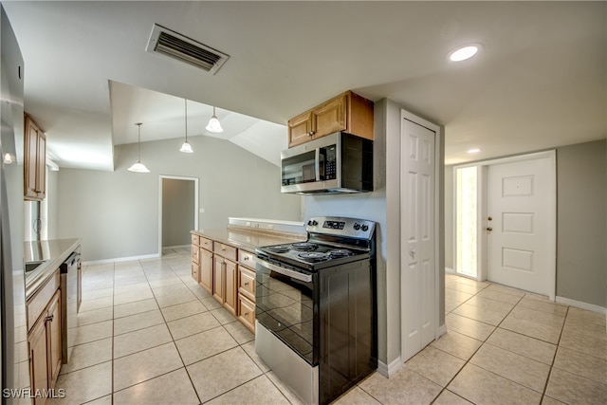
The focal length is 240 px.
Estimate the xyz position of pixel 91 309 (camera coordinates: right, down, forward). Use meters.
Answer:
(-2.61, 1.32, 2.93)

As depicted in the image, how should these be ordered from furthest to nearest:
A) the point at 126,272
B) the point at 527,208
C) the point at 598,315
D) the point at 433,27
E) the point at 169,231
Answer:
the point at 169,231, the point at 126,272, the point at 527,208, the point at 598,315, the point at 433,27

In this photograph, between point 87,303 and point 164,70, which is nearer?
point 164,70

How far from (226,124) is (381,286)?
4962 mm

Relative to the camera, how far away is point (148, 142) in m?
5.61

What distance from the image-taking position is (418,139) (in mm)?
2113

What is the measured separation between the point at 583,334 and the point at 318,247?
9.36 feet

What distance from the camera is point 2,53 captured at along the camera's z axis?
70cm

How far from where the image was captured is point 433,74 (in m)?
1.52

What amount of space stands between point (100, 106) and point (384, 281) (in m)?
2.75

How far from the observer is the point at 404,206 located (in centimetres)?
194

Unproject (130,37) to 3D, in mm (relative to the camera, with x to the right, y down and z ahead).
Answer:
(-866, -826, 1189)

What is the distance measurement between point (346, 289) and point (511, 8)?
65.9 inches

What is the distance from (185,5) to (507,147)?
4.00 metres

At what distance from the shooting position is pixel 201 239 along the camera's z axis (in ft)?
11.3

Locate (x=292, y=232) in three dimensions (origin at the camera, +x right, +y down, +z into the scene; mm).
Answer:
(-136, 378, 2959)

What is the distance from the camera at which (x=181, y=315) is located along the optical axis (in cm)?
279

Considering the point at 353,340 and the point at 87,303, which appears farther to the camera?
the point at 87,303

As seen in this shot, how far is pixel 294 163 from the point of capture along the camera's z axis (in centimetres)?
213

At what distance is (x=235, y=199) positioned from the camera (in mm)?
6922

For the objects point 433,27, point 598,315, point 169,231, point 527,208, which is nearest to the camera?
point 433,27

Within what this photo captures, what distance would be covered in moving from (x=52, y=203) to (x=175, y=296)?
3414 millimetres

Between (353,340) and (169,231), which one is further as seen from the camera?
(169,231)
